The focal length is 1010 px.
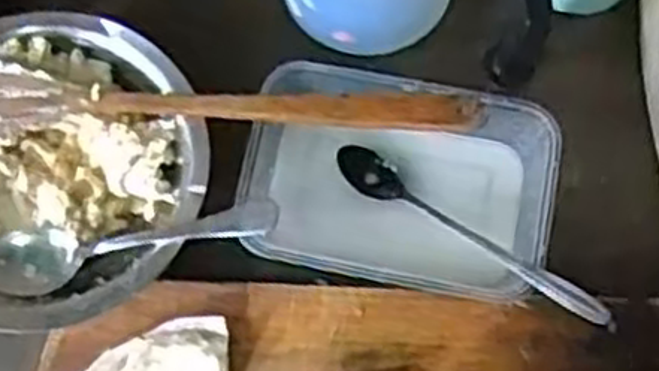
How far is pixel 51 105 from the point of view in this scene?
0.56m

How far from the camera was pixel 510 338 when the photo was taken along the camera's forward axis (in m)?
0.55

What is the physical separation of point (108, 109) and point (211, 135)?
0.198ft

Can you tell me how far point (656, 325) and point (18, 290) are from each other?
1.149 feet

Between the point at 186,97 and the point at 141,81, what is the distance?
3.9 cm

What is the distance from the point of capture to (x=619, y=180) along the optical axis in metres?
0.62

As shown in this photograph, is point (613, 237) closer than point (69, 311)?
No

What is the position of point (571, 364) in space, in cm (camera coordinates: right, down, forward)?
(13.1, 9.7, 54.9)

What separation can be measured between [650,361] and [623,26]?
21.1cm

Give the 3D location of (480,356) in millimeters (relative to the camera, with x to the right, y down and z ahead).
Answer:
(82, 94, 552)

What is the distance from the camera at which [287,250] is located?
0.56 m

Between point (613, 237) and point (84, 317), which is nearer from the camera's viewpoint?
point (84, 317)

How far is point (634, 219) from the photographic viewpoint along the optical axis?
61.7cm

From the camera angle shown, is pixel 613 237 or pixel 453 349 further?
pixel 613 237

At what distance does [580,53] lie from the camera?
638 mm

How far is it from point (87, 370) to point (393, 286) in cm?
17.3

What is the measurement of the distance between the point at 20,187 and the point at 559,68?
337mm

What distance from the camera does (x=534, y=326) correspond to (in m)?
0.55

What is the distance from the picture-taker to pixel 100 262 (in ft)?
1.85

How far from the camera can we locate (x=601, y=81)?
635mm

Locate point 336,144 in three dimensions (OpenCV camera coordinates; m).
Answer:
(0.004, -0.025, 0.606)
